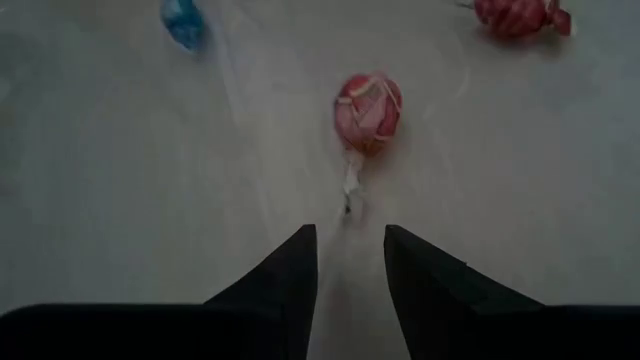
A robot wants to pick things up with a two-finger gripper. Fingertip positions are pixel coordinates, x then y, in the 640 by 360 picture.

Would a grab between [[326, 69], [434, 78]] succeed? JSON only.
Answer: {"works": false, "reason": "slips"}

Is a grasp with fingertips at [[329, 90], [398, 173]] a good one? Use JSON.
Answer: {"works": true}

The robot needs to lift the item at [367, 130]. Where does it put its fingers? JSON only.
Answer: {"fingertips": [[309, 130], [423, 146]]}

